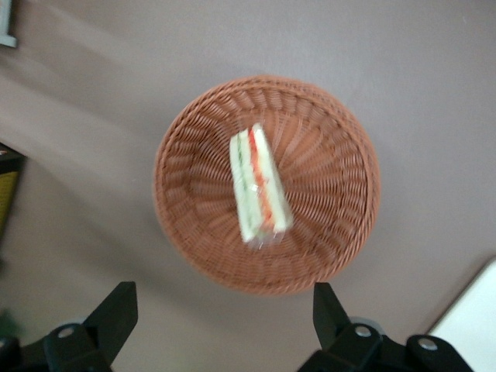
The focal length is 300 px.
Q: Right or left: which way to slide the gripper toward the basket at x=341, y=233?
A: right
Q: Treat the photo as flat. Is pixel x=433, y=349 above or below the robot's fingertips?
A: Below
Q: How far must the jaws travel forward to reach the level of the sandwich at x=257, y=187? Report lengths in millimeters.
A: 189
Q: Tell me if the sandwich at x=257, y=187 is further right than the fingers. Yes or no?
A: Yes
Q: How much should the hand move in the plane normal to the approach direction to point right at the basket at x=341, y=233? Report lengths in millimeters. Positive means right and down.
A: 140, 49
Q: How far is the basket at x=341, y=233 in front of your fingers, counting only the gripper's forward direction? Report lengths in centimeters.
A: 25
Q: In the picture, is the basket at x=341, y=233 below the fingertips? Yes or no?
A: No
